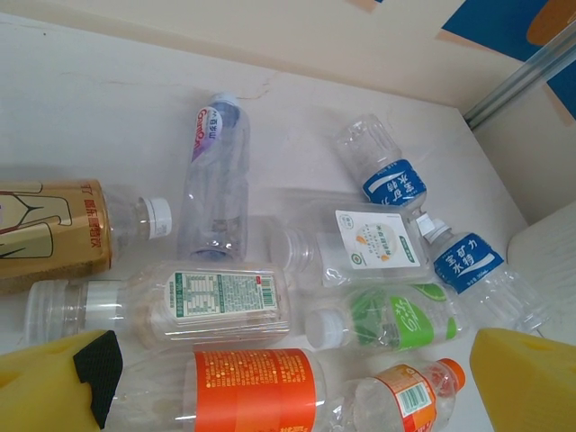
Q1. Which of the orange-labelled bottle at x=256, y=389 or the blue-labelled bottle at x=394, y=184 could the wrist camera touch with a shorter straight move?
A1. the orange-labelled bottle

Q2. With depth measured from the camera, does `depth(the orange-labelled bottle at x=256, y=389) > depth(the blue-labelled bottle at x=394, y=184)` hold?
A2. no

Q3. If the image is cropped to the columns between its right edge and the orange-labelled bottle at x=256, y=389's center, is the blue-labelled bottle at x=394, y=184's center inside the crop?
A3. yes

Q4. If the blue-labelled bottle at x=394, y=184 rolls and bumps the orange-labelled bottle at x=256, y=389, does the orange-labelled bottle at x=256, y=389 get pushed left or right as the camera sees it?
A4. left

